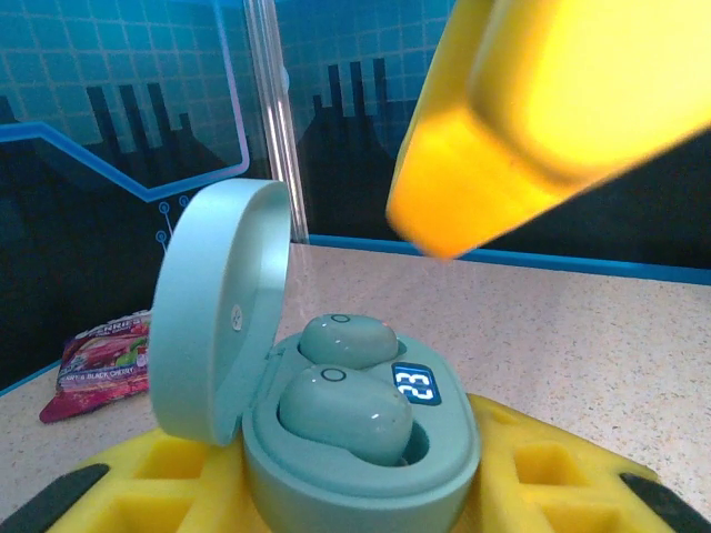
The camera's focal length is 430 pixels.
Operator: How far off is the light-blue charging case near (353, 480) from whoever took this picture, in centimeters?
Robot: 5.5 cm
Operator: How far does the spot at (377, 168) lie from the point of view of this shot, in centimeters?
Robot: 75.6 cm
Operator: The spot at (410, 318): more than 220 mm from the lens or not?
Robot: yes
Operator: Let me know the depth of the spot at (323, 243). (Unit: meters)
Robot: 0.854 m
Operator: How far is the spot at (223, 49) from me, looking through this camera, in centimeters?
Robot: 69.9 cm
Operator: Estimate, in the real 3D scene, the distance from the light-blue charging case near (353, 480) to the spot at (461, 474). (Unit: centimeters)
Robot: 1.6 cm
